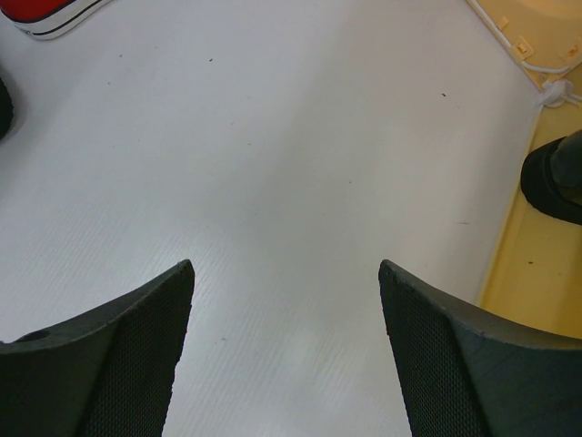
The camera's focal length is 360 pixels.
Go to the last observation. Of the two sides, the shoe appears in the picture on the right.
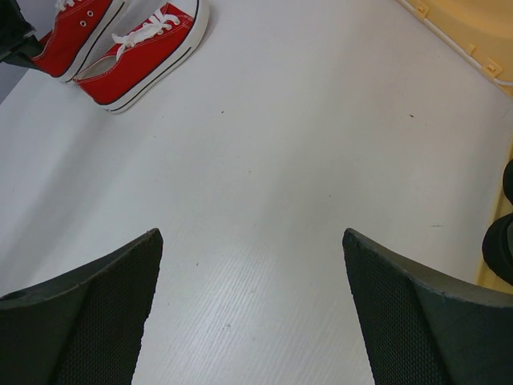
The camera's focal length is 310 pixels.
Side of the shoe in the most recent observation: left.
